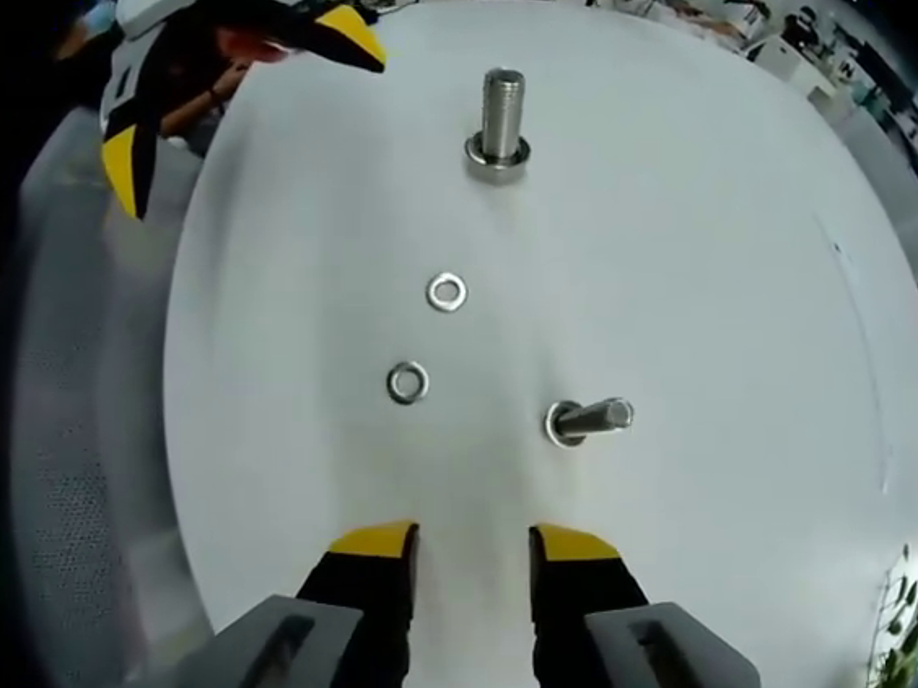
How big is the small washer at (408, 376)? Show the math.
Physical span ≈ 1.9 cm
Endpoints: (408, 361), (408, 404)
Span in the image = 404 − 361 = 43 px
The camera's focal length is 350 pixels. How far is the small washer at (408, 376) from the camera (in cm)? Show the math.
Depth = focal length × physical span ÷ span in the image = 350 × 1.9 ÷ 43 = 15.5 cm
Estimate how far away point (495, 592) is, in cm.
13.2
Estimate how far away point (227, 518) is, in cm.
14.1
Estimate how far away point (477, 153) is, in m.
0.16
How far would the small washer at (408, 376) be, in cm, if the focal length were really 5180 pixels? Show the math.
Depth = focal length × physical span ÷ span in the image = 5180 × 1.9 ÷ 43 = 228.9 cm
